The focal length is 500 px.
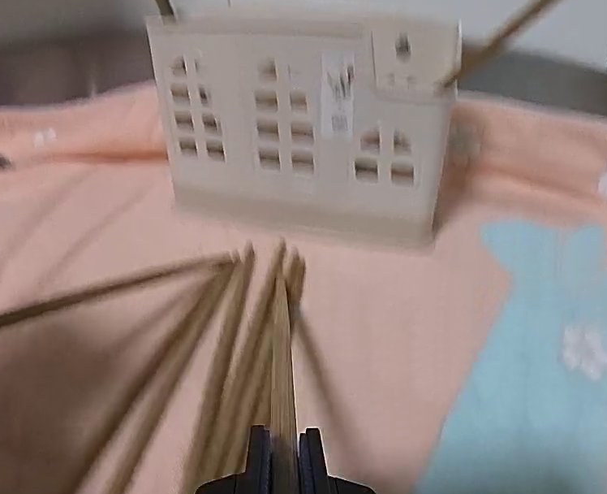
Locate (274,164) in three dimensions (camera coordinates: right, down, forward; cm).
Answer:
(-1.8, -5.3, 31.8)

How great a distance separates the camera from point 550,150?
1.224 feet

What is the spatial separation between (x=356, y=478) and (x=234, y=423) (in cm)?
6.0

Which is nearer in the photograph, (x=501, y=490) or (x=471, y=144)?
(x=501, y=490)

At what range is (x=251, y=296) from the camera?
28.5 cm

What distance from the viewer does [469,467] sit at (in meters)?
0.193

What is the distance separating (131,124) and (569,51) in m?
0.383

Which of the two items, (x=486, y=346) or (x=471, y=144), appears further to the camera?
(x=471, y=144)

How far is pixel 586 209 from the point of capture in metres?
0.374

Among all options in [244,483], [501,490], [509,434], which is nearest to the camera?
[244,483]

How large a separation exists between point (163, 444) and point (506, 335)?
19.0 centimetres

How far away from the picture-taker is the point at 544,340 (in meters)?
0.258

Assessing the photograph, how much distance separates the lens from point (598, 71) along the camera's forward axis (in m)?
0.346

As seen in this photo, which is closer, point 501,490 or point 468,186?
point 501,490

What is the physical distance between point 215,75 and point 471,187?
22.3cm

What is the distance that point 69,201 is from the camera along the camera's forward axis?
0.383 meters

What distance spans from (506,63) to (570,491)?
1.021 ft

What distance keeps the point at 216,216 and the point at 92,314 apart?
120 mm

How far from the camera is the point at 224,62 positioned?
0.285 m

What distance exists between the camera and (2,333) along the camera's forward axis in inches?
10.09

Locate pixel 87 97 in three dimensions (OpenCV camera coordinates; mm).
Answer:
(-214, -157, 456)

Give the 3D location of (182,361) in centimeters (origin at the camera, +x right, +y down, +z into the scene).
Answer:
(-6.1, 5.7, 24.3)

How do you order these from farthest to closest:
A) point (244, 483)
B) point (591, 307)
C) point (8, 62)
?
point (8, 62)
point (591, 307)
point (244, 483)
